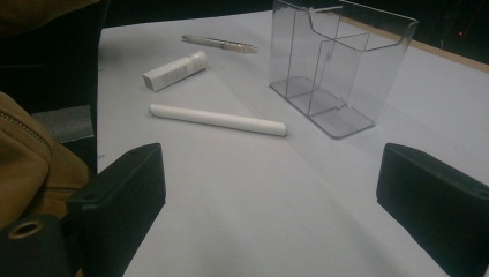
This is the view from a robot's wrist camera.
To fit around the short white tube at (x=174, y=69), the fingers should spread 26 millimeters.
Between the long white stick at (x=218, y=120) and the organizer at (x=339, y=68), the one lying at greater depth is the long white stick.
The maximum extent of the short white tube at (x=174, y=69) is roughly 92 millimeters.
